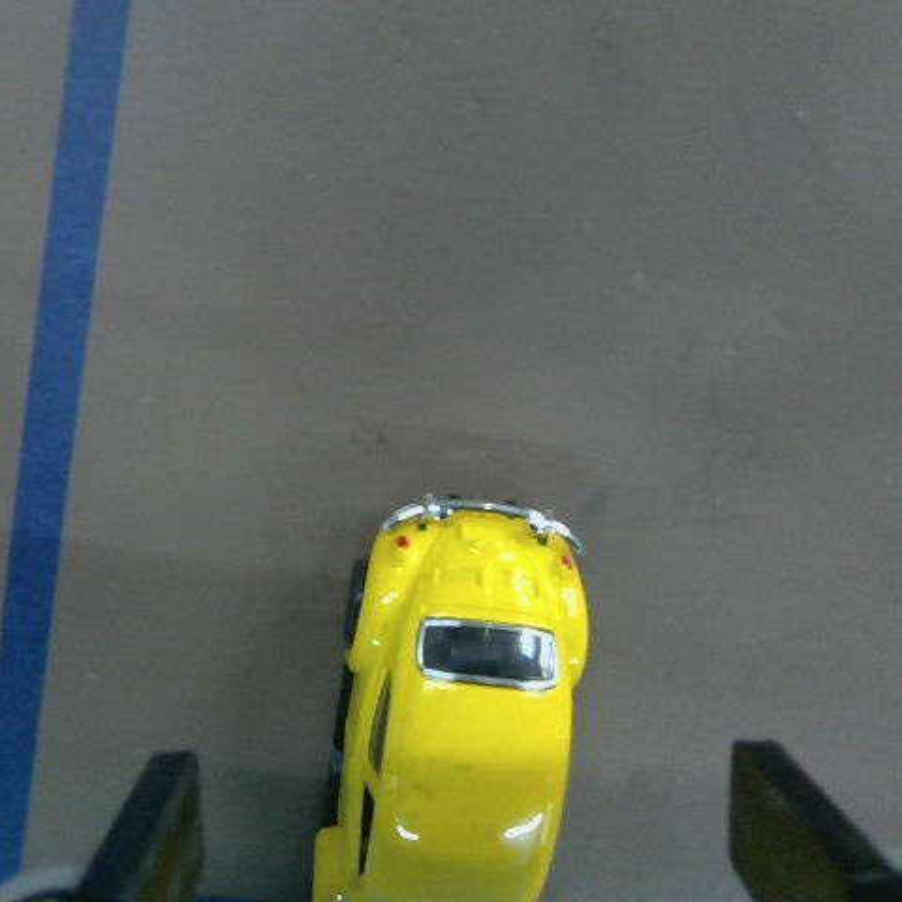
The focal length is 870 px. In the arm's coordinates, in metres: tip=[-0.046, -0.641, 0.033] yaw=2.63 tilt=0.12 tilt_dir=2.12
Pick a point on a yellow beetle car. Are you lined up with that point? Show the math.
Yellow beetle car: at (468, 630)
Going straight down, the gripper lands at: (461, 771)
Offset right in the image ~ 0.001 m
Offset up in the image ~ 0.027 m
Image right, in the arm's axes = (cos(yaw), sin(yaw)) = (cos(2.63), sin(2.63)) = (-0.872, 0.490)
Image up, in the arm's axes = (-sin(yaw), cos(yaw)) = (-0.490, -0.872)
Move = offset right * image right + offset up * image up = 0.001 * (-0.872, 0.490) + 0.027 * (-0.490, -0.872) = (-0.014, -0.023) m
Goal = tip + move = (-0.046, -0.641) + (-0.014, -0.023) = (-0.060, -0.664) m
Length of the move = sqrt((-0.014)**2 + (-0.023)**2) = 0.027 m
Lined up (within 0.02 m)? 0.027 >= 0.02, so no
